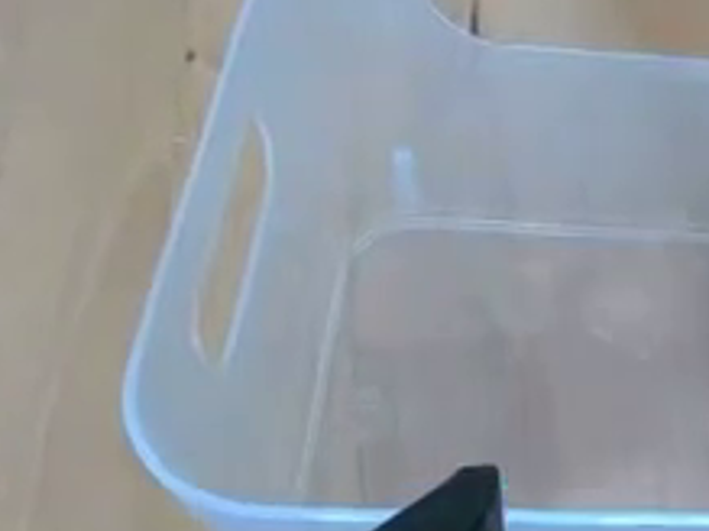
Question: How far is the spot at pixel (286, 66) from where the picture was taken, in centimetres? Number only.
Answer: 24.4

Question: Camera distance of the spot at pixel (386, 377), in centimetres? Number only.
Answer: 26.3

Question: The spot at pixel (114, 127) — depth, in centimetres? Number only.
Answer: 32.8

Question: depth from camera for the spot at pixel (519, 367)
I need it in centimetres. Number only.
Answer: 26.0

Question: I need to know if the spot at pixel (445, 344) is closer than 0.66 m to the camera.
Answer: yes

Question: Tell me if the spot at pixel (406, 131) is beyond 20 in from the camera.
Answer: no

